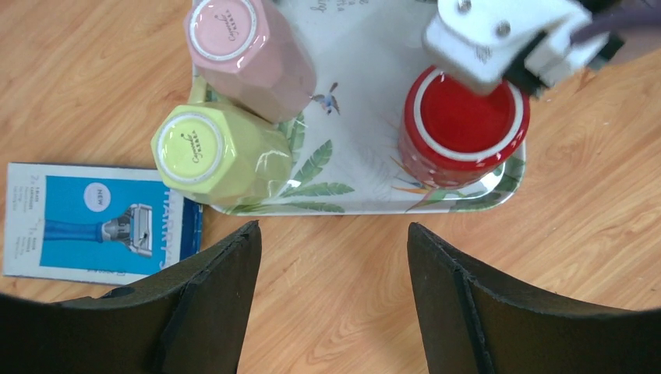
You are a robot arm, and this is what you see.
Of the upside-down pink mug seen at 249,54 and the blue razor box seen at 93,218, the one in front from the camera's view is the upside-down pink mug.
The distance from the camera to the point at 94,109 is 361 mm.
Seen from the camera, the yellow-green mug seen at 218,152 lies at a depth of 221 mm.
Looking through the camera, the point at 313,297 is about 329 mm away.
A string stretched from the upside-down pink mug seen at 249,54 to the point at 288,182 would measure 137 mm.
The depth gap between the point at 563,345 and the farther point at 288,182 is 279 mm.
The point at 313,297 and the point at 46,35 are 410 mm apart.
